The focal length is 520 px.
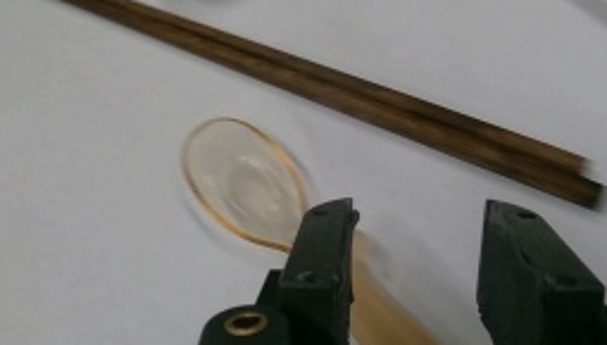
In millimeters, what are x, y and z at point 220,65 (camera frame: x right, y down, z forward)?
(-28, -37, 188)

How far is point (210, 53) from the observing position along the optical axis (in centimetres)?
18.9

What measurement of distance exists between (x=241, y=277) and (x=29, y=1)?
156mm

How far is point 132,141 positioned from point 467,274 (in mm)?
116

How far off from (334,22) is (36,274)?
4.94 inches

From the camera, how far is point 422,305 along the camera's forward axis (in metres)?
0.132

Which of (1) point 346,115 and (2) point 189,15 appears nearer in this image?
(1) point 346,115

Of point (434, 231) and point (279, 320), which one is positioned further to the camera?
point (434, 231)

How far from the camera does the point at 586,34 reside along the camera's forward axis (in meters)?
0.164

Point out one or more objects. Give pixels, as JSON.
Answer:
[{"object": "clear plastic spoon", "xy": [248, 184]}]

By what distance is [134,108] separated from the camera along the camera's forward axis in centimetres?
18.6

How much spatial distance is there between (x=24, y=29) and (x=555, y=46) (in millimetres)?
197

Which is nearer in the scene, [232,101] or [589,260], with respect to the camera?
[589,260]

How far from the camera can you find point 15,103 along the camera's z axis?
0.650 ft

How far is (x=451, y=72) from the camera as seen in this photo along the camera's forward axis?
167mm

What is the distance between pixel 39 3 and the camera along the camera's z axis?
0.733 feet

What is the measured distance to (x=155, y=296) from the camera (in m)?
0.149

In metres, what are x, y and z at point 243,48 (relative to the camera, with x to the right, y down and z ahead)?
(-0.020, -0.043, 0.186)
